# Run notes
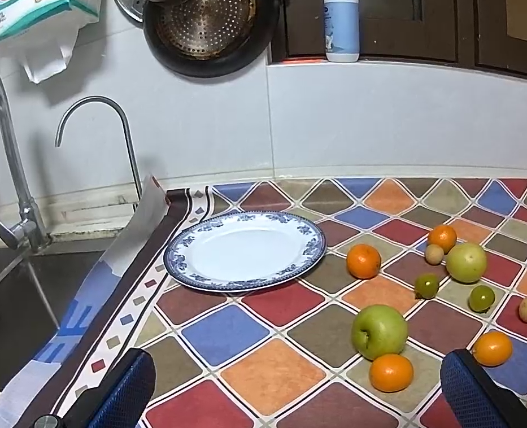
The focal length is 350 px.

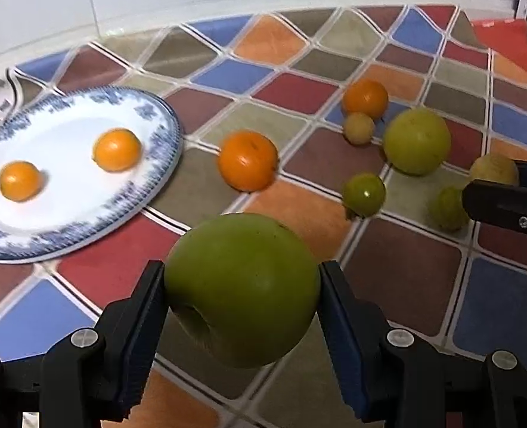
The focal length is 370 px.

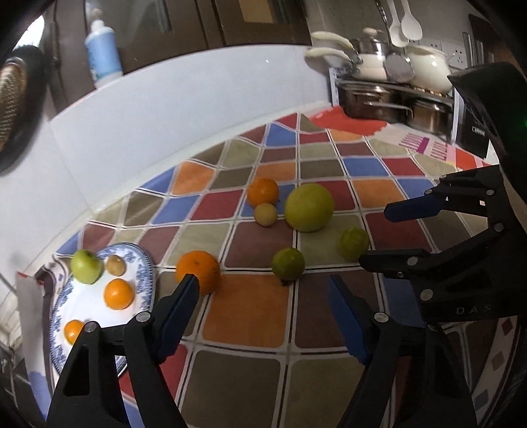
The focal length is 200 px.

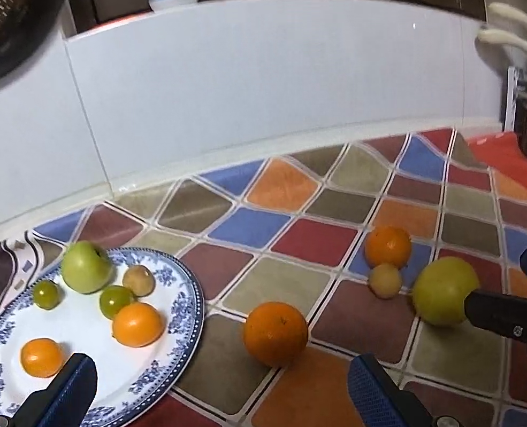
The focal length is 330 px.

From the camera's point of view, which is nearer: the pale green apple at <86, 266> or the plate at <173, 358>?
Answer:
The plate.
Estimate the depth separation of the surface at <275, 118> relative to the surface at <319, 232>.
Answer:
81 millimetres.
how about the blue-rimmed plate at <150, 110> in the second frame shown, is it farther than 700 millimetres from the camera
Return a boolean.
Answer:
False
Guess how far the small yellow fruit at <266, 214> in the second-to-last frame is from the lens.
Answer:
220 millimetres.
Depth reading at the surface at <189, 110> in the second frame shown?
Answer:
324 millimetres.
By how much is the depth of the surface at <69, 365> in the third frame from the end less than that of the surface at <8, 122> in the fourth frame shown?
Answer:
229 millimetres.
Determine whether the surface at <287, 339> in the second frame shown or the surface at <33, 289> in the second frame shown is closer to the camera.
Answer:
The surface at <287, 339> in the second frame shown.
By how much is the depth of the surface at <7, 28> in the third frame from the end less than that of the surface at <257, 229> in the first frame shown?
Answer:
209 millimetres.
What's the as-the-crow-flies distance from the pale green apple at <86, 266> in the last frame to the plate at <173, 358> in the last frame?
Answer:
128 millimetres.
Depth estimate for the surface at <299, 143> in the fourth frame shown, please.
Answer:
426 millimetres.
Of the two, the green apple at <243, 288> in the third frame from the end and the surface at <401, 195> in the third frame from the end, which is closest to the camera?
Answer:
The green apple at <243, 288> in the third frame from the end.
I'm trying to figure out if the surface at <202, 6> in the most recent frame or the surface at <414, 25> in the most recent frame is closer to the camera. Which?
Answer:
The surface at <202, 6> in the most recent frame.
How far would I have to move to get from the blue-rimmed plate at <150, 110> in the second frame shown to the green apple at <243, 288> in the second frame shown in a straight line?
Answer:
263 millimetres.
